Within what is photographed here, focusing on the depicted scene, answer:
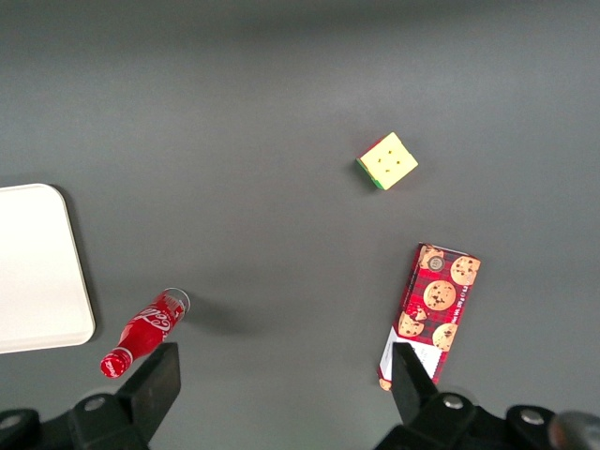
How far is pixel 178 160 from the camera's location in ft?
1.79

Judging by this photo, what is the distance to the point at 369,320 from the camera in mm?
589

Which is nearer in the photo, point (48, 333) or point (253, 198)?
point (253, 198)

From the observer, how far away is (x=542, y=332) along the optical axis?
0.59 meters

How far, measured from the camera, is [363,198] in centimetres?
55.4

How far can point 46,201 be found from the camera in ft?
1.83

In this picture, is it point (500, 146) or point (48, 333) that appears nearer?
point (500, 146)

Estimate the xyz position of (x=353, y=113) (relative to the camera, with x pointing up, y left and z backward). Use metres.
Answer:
(0.165, -0.073, -0.533)

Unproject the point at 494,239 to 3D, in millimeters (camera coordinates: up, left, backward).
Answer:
(-22, -298, -563)

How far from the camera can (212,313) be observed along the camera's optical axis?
590 mm

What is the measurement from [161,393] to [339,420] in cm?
58.3

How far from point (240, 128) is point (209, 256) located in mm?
204

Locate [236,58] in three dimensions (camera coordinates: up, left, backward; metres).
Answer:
(0.242, 0.098, -0.521)

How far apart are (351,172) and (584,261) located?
399mm

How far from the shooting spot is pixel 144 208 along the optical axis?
1.839 feet

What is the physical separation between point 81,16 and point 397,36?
454 millimetres

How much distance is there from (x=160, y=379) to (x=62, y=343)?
0.60 metres

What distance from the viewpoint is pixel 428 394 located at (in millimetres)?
104

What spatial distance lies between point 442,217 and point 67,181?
58.5 centimetres

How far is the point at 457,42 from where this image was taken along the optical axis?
514 millimetres
